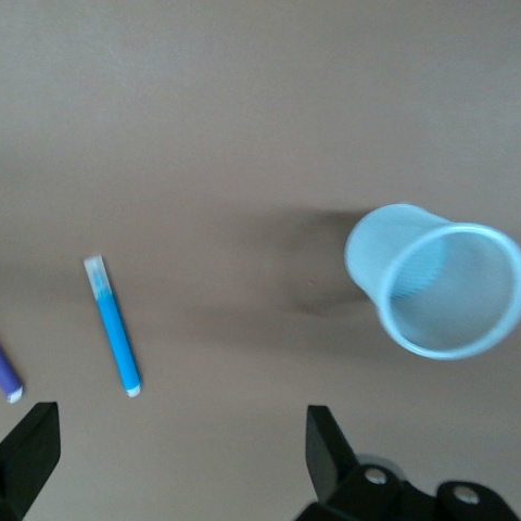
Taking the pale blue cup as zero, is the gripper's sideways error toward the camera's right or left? Left
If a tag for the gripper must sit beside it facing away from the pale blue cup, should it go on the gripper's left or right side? Left
